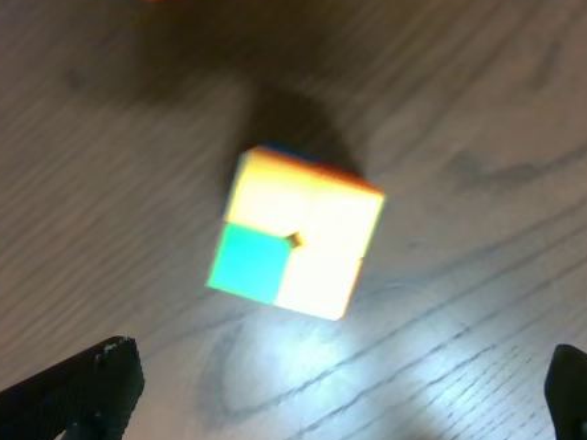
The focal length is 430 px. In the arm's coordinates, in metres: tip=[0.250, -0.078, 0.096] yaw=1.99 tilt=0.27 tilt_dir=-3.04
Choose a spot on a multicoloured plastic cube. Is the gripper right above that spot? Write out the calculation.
Multicoloured plastic cube: at (302, 214)
Spot straight below the gripper: (323, 285)
Gap right in the picture ≈ -0.007 m
Gap up in the picture ≈ 0.027 m
Picture right, in the arm's axes = (cos(yaw), sin(yaw)) = (cos(1.99), sin(1.99)) = (-0.407, 0.913)
Picture up, in the arm's axes = (-sin(yaw), cos(yaw)) = (-0.913, -0.407)
Move = gap right · picture right + gap up · picture up = -0.007 · (-0.407, 0.913) + 0.027 · (-0.913, -0.407) = (-0.022, -0.017) m
Target = tip + move = (0.250, -0.078) + (-0.022, -0.017) = (0.228, -0.095) m
Distance to move = √((-0.022)² + (-0.017)²) = 0.028 m
Lined up (within 0.02 m)? 0.028 ≥ 0.02, so no
